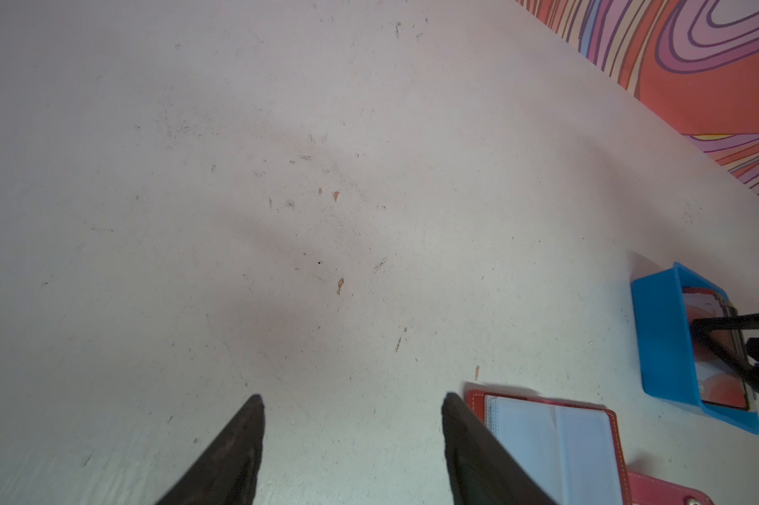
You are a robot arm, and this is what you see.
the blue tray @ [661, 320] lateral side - Right
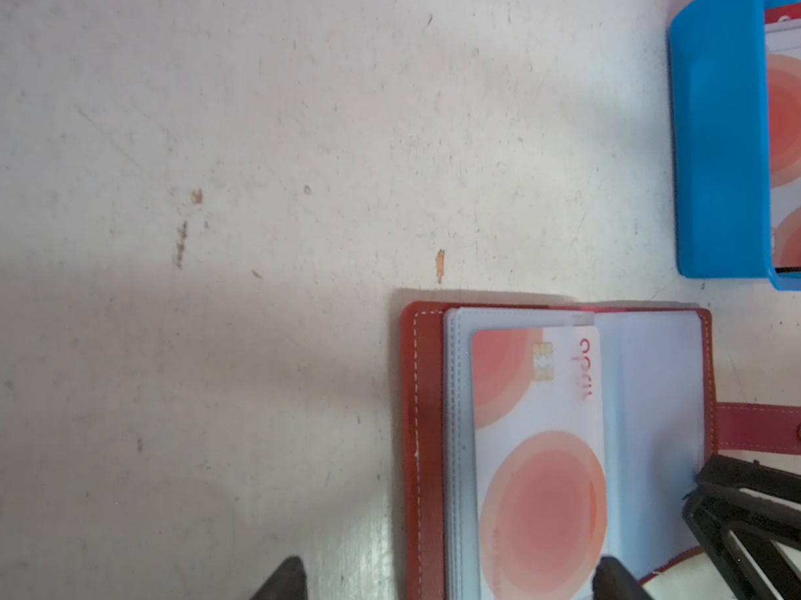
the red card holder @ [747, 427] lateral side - Right
